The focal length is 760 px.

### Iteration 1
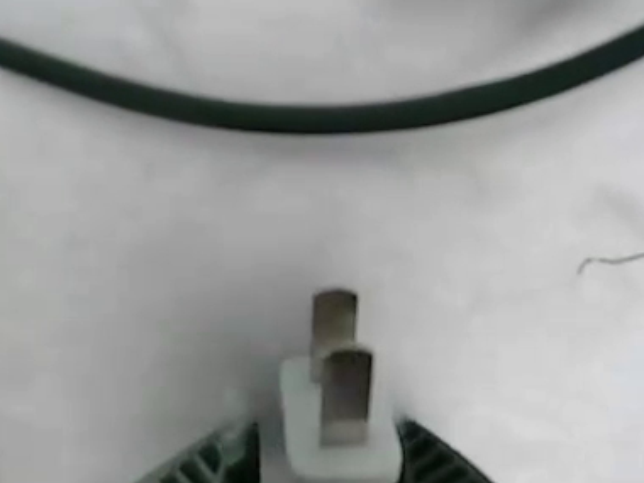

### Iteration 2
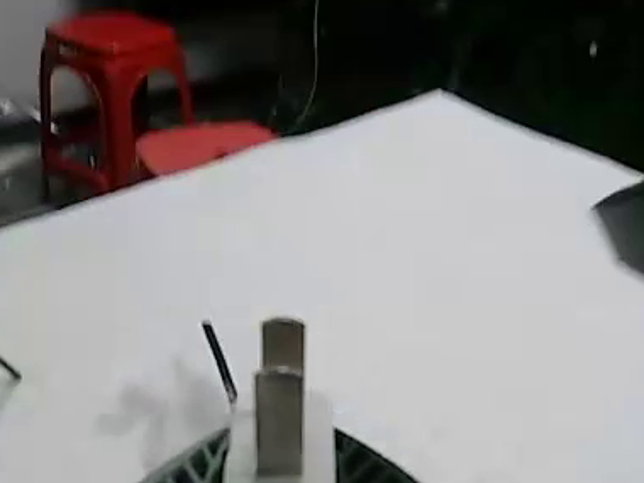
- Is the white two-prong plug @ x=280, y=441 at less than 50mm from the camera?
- No
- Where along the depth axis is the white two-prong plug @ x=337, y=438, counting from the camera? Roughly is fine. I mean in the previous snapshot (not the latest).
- Somewhere near 90mm.
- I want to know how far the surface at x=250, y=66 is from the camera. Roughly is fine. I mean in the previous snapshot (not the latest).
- Somewhere near 91mm.
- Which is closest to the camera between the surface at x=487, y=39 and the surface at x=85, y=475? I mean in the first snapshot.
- It's the surface at x=487, y=39.
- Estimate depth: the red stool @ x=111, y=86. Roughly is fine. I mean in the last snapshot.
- It's 1697mm away.
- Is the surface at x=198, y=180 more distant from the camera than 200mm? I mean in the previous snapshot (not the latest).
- No
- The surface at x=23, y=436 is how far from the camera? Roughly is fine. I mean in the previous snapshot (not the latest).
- Roughly 115mm.
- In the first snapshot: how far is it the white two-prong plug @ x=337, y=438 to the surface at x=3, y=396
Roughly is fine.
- roughly 54mm
